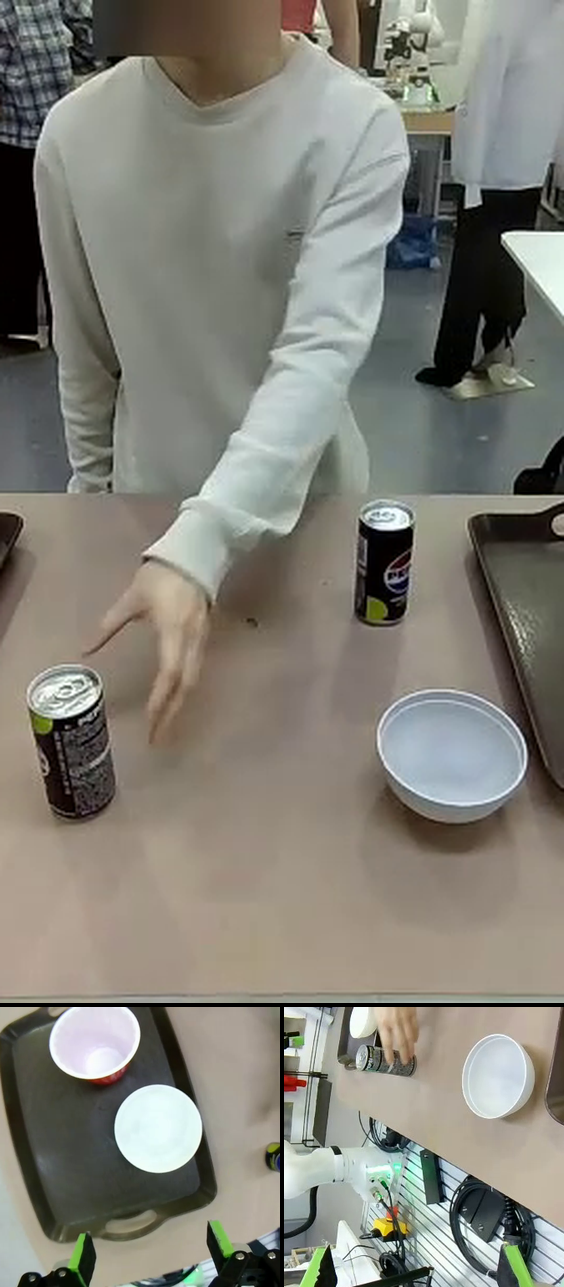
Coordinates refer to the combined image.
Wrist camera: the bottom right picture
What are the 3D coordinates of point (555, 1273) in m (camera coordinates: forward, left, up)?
(0.500, -0.251, -0.233)

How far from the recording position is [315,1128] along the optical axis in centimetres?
407.0

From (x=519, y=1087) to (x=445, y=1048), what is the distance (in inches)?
7.37

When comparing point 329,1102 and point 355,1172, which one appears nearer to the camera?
point 355,1172

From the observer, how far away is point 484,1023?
460mm

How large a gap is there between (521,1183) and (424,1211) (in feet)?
1.56

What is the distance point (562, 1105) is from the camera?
34.2 cm

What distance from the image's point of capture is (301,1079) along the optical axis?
371.3cm

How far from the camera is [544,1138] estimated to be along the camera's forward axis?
0.38 meters

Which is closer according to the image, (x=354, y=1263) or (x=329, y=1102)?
(x=354, y=1263)

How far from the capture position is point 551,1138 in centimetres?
36.7

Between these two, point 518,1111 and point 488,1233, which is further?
point 488,1233

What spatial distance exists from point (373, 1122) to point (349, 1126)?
7.926 feet

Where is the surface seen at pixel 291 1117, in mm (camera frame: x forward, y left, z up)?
(3856, 1793, 418)

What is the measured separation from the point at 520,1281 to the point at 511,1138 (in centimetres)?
33.3

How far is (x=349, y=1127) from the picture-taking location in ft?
10.91

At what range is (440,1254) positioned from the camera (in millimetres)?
779
